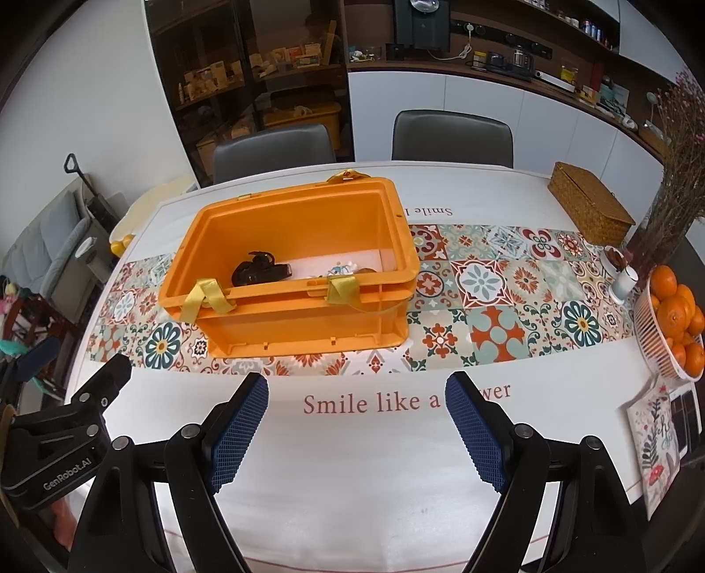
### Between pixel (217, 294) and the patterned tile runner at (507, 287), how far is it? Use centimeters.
Somewhere around 42.4 cm.

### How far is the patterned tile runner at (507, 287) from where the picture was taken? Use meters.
0.407 m, roughly.

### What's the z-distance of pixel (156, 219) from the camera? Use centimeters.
I'd say 64.6 cm.

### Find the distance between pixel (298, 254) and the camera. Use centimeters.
It's roughly 44.2 cm from the lens.

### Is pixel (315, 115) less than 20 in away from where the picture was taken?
no

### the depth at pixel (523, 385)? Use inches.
It's about 12.3 in away.

